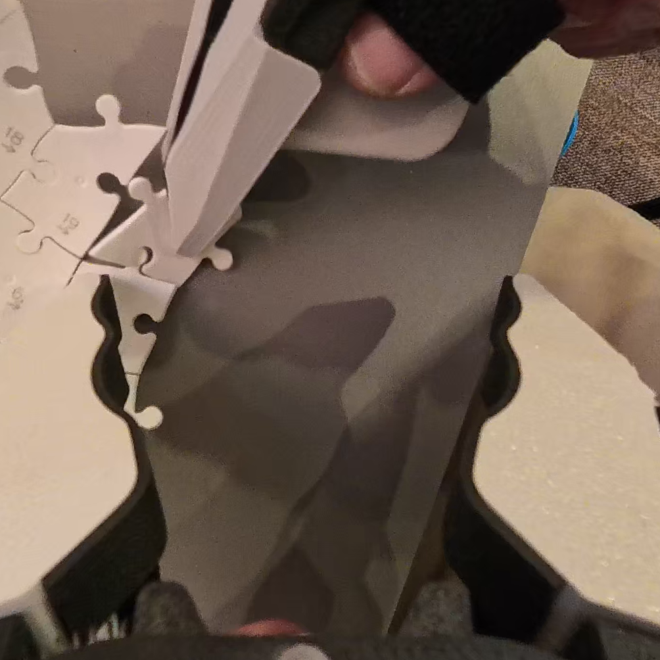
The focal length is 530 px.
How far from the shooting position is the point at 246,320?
0.498 feet

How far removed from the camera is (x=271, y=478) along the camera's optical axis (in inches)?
5.96

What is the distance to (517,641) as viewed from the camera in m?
0.07

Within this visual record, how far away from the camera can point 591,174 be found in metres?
1.05

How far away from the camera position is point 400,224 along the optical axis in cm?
16.8

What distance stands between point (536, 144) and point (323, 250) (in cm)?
8.8

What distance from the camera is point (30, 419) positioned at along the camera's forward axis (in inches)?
3.16

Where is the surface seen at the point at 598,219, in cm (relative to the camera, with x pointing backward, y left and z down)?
(-25.5, -12.6, -5.3)

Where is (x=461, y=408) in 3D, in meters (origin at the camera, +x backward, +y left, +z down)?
(-0.172, -0.041, 0.024)

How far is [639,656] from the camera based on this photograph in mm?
57

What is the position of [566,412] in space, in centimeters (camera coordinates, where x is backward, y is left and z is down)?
(-8.5, -3.7, 1.3)

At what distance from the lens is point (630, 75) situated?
1103mm

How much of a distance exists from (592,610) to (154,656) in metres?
0.05

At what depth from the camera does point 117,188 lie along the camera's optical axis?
0.14 meters
